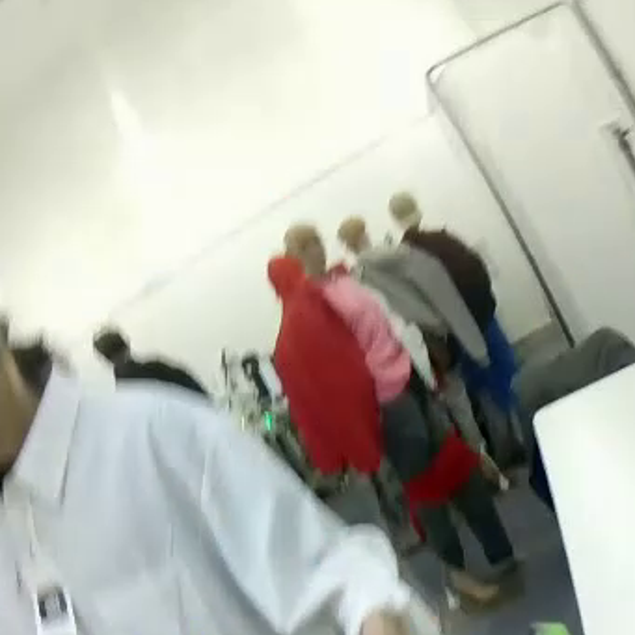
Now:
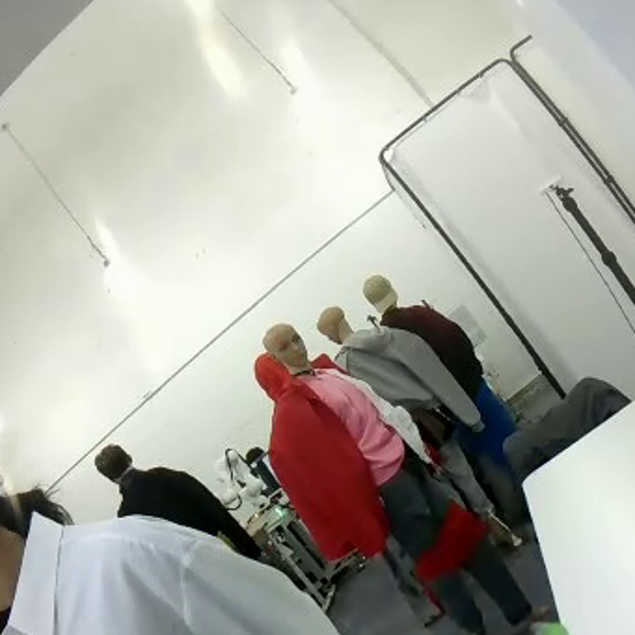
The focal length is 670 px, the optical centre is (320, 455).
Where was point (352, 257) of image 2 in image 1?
[381, 172]
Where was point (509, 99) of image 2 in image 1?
[566, 42]
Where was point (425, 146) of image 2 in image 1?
[473, 72]
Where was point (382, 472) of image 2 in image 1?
[386, 389]
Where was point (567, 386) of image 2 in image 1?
[578, 335]
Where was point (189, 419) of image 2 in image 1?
[189, 315]
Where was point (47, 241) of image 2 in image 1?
[69, 120]
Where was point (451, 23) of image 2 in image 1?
out of view
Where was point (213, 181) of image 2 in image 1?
[247, 80]
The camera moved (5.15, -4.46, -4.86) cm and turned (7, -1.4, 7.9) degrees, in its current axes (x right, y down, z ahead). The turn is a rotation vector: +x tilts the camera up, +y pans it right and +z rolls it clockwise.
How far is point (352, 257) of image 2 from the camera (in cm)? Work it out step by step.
In image 1: (381, 172)
Lens distortion: too large to triangulate
Estimated depth ≈ 519.6 cm
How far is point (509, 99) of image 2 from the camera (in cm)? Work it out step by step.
In image 1: (566, 42)
Lens distortion: too large to triangulate
Estimated depth ≈ 320.9 cm
